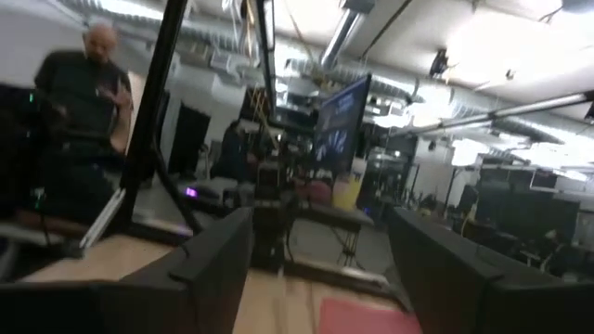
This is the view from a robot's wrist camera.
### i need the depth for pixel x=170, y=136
17 ft

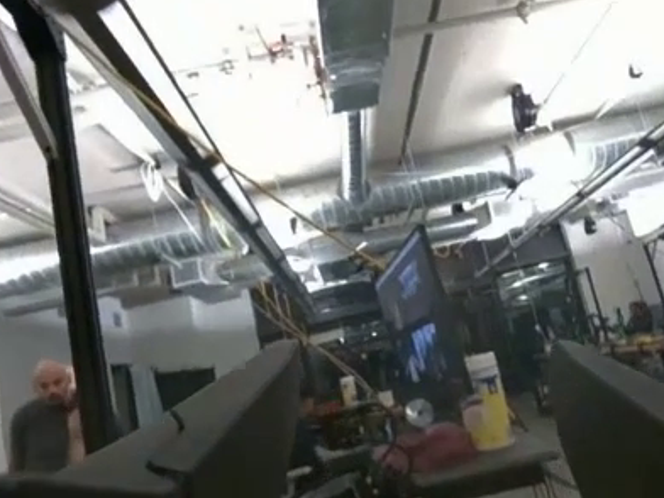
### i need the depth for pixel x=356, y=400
13 ft

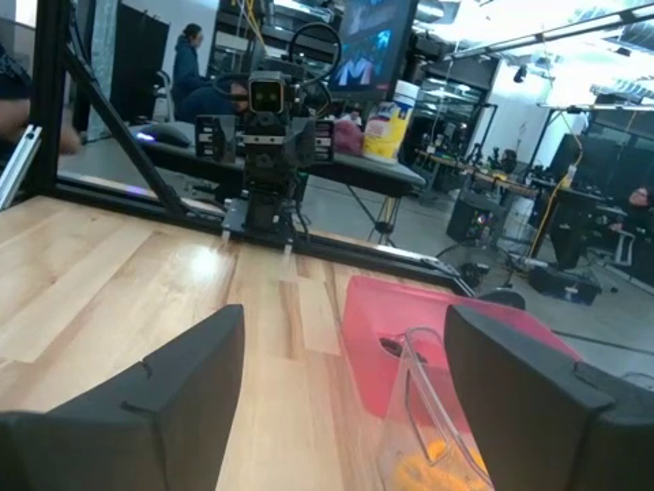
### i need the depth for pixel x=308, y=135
2 ft

